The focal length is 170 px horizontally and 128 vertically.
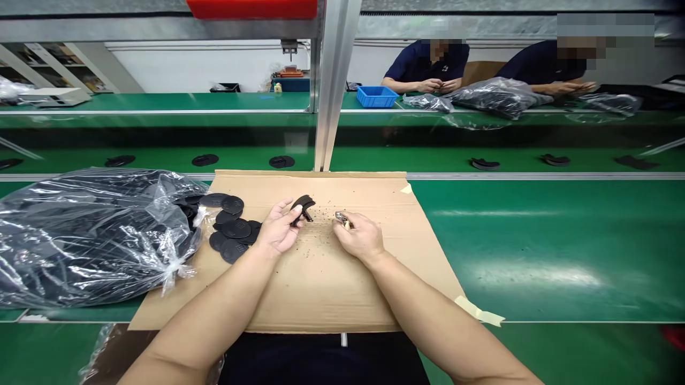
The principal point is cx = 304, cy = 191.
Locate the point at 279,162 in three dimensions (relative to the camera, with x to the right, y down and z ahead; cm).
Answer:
(-8.4, -12.9, 55.9)

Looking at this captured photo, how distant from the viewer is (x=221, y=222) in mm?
391

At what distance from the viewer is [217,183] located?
1.542ft

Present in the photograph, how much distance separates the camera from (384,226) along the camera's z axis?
0.414 metres

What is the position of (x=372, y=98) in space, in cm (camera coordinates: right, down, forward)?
(36.8, -66.4, 90.4)

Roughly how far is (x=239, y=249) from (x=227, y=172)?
0.965 ft

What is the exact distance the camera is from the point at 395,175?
483 millimetres

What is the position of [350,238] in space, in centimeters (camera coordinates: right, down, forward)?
(8.1, 11.0, 29.6)

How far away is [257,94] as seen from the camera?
2419mm

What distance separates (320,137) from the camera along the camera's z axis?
368 millimetres

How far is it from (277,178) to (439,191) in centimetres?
45.8

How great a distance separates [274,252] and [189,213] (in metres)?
0.246

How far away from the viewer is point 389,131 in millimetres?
1572

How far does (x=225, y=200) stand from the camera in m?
0.437

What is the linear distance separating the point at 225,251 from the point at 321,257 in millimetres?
194

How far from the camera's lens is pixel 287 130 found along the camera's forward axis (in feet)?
5.060
